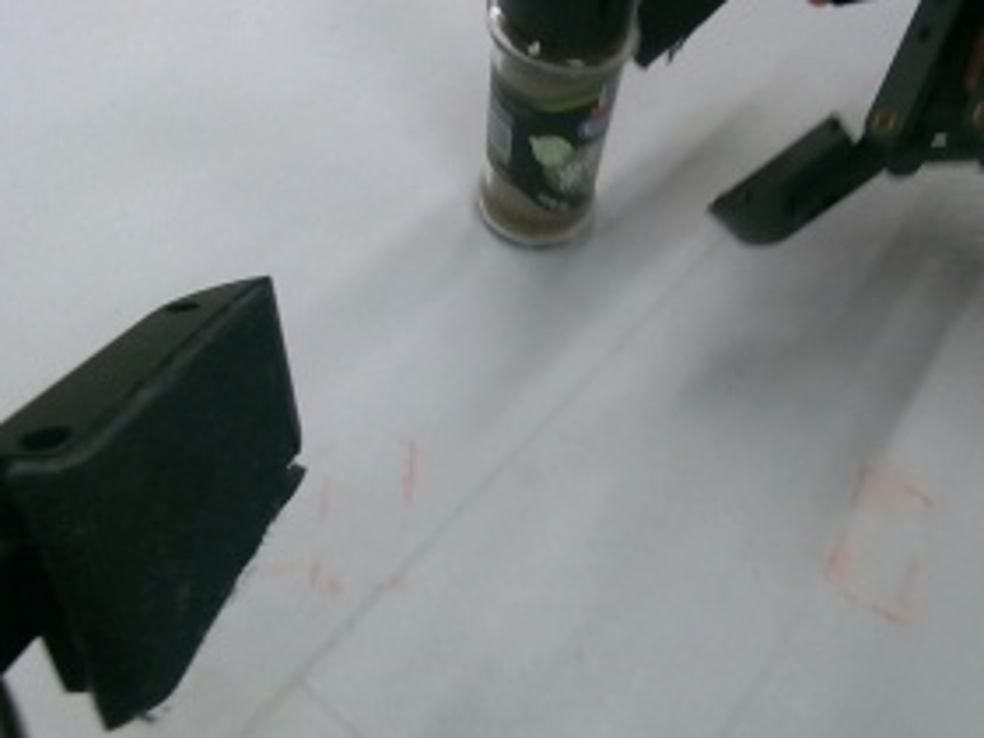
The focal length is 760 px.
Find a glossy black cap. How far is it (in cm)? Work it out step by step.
Position in the image: (565, 5)
Edge pixels: (502, 10), (632, 10)
Size in the image = 632 − 502 = 130 px
Real size ≈ 3.3 cm
Depth = focal length × real size / size in the image = 760 × 3.3 / 130 = 19.3 cm
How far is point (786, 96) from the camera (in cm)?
33.2
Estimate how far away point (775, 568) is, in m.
0.22
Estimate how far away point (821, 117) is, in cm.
32.8
